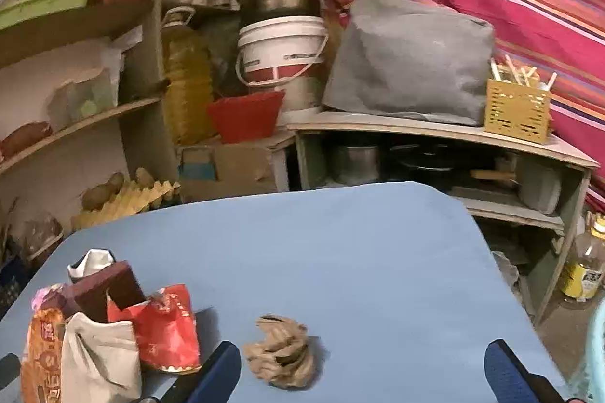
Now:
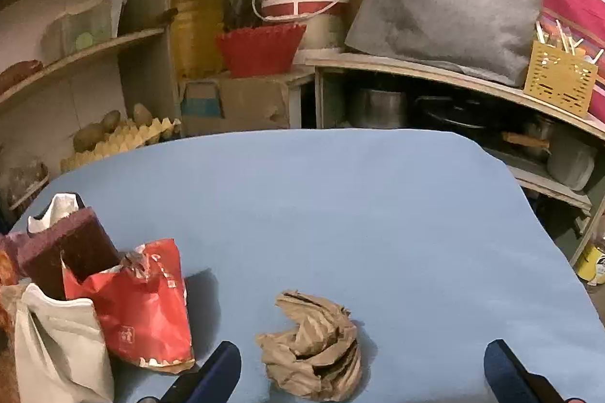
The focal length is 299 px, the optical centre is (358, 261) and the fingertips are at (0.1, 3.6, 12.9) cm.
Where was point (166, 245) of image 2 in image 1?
[179, 288]
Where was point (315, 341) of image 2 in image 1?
[277, 342]
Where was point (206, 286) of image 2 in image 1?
[209, 319]
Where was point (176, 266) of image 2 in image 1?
[188, 302]
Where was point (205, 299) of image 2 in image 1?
[208, 327]
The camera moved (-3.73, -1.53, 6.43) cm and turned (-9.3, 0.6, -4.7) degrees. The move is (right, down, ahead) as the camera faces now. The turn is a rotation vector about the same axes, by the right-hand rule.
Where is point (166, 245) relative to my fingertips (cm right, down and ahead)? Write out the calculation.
Same point in image 1: (179, 288)
Lens distortion: too large to triangulate
Depth ≈ 14.5 cm
Right of the camera ≈ -11.1 cm
Down from the camera ≈ -0.9 cm
From the fingertips = (right, down, depth) − fingertips = (-11.1, -0.9, 14.5) − (0.1, 3.6, 12.9) = (-11.2, -4.5, 1.6) cm
Would closing now pinch that exact spot? no
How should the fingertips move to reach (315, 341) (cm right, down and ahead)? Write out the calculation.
Same point in image 1: (277, 342)
Lens distortion: small
Corrected for the turn = (277, 342) rotated by (9.3, -0.6, 4.7) degrees = (272, 285)
Shift in y = 285 − 341 = -56 px
Pixels from centre = 285 − 261 = 24 px
Depth = (focal length × move down − pixels from centre × move ahead) / shift = (299 × (-1.53) − 24 × 6.43) / (-56) = (-457.47 − 154.32) / (-56) = -611.79 / (-56) = 10.9 cm
Right of the camera ≈ -1.7 cm
Down from the camera ≈ 3.0 cm
From the fingertips = (right, down, depth) − fingertips = (-1.7, 3.0, 10.9) − (0.1, 3.6, 12.9) = (-1.8, -0.6, -2.0) cm
Would closing now pinch that exact spot? maybe
